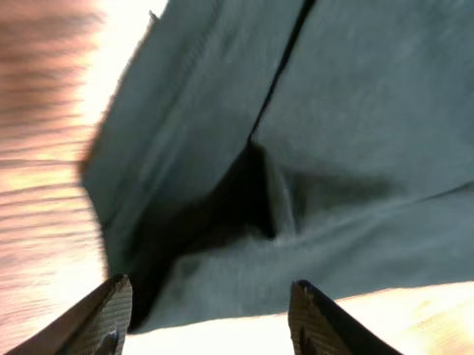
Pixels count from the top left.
How far must you still advance to be level with the black cloth located at <333, 176>?
Answer: 9 cm.
Tell me the sideways distance I'd have to cover to line up with the black cloth located at <333, 176>.
Answer: 7 cm right.
